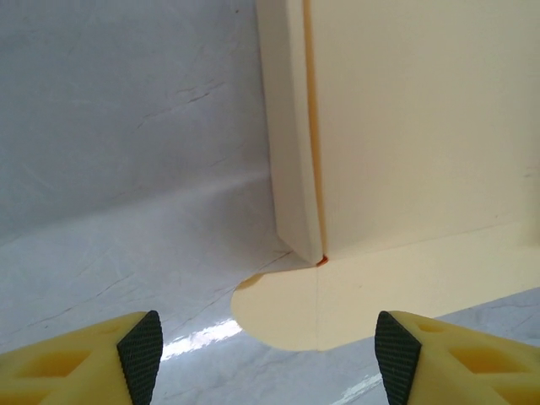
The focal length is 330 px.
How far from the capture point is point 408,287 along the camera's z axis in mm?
136

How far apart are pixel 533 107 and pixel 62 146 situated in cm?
18.8

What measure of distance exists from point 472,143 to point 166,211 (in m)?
0.126

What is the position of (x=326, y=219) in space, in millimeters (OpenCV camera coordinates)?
(21, 6, 117)

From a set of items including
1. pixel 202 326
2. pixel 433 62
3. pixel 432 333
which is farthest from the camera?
pixel 202 326

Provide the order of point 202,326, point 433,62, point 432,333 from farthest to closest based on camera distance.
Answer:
point 202,326
point 433,62
point 432,333

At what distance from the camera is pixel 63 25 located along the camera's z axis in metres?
0.118

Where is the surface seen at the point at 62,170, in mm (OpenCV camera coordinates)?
(-77, -13, 126)

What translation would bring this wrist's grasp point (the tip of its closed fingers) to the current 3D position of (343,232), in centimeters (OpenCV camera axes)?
(2.8, -2.5, 2.7)

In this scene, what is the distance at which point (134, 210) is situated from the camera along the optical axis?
135 millimetres

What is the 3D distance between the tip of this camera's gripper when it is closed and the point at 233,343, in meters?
0.074

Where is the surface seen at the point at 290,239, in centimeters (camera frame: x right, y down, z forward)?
(1.1, 1.5, 13.7)

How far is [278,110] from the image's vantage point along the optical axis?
0.130m

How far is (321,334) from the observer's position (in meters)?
0.134

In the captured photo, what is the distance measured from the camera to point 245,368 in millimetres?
162

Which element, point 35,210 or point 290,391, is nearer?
point 35,210

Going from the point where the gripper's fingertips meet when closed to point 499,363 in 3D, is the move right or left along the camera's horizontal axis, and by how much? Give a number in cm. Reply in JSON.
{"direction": "right", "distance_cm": 4.6}

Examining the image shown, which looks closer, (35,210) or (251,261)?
(35,210)

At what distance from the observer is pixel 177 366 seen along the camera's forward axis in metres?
0.152

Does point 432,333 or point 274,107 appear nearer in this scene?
point 432,333

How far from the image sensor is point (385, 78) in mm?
114

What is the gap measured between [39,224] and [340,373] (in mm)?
162

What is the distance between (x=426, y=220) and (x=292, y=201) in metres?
0.053

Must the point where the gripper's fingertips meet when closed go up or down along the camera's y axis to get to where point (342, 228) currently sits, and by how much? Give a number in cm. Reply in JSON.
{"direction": "up", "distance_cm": 2.6}

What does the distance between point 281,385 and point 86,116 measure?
154mm

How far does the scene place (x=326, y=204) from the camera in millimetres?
115
